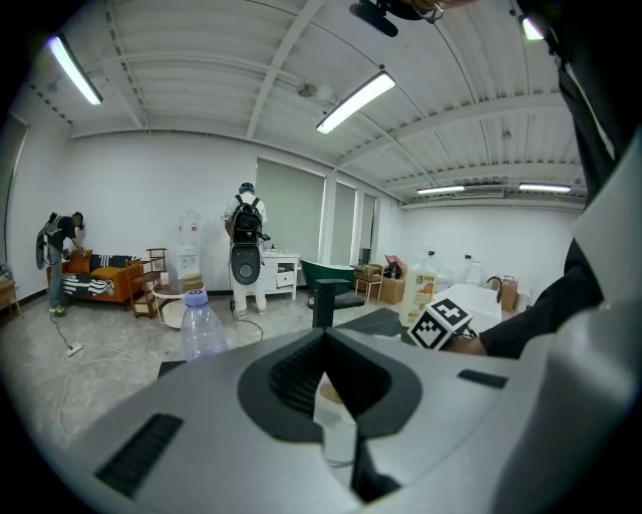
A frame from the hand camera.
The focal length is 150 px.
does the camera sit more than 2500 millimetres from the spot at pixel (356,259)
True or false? True.
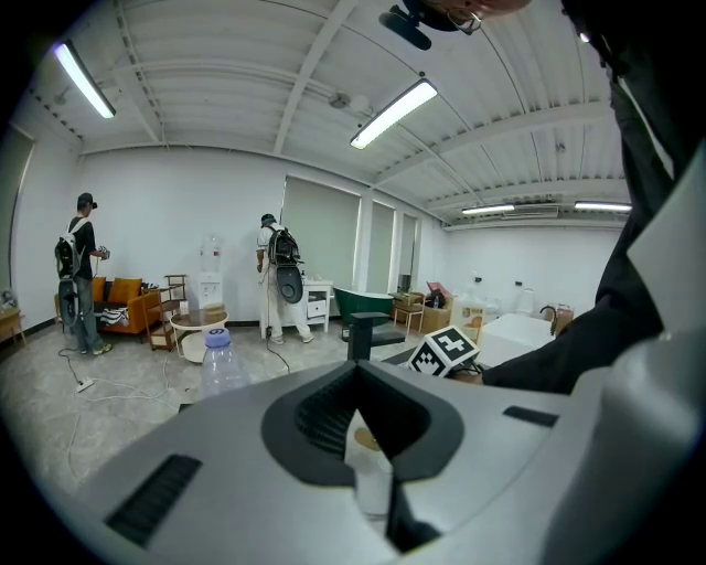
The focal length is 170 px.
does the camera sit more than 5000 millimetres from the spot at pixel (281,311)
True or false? False.
